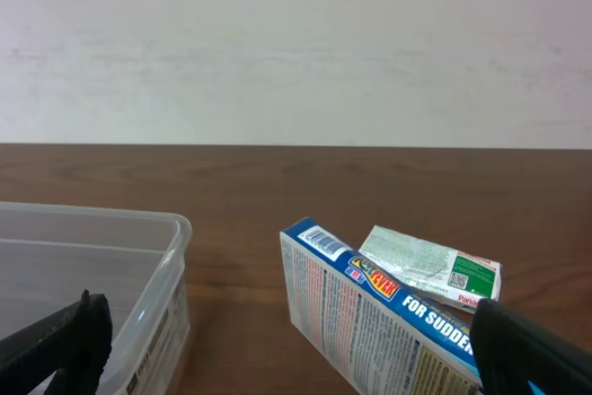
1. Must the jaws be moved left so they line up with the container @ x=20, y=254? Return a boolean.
True
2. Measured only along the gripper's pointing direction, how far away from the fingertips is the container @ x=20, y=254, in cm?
18.2 centimetres
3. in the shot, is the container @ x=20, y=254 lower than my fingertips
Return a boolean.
False
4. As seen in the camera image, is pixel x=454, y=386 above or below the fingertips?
Below
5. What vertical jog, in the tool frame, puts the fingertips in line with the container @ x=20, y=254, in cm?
Down by 10.2 centimetres
